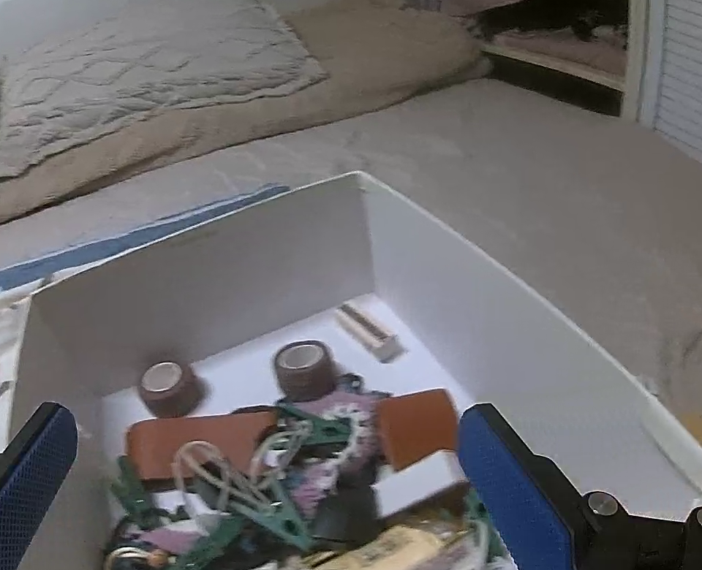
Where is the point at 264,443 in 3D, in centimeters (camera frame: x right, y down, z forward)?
(-5.2, 10.1, 26.9)

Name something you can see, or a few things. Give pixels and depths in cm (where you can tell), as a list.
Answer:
- leather case (191,444)
- white box (521,286): 21.5 cm

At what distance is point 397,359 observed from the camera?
33.8 centimetres

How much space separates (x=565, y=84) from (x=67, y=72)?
1.124m

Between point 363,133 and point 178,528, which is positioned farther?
point 363,133

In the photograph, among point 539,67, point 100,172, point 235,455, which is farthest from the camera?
point 539,67

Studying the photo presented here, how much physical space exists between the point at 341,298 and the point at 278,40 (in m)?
0.721

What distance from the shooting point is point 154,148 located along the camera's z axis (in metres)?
0.725

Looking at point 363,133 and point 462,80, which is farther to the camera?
point 462,80

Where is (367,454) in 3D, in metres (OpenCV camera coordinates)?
(0.012, 0.098, 0.252)

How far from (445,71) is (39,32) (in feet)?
3.275

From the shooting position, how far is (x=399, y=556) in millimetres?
172

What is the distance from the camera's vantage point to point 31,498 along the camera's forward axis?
0.068 meters

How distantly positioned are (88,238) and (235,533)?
1.663 ft

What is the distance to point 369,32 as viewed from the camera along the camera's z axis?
100.0 centimetres

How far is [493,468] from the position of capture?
0.310 ft

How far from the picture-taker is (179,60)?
2.481 ft

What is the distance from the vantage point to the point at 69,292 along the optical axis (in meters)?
0.269
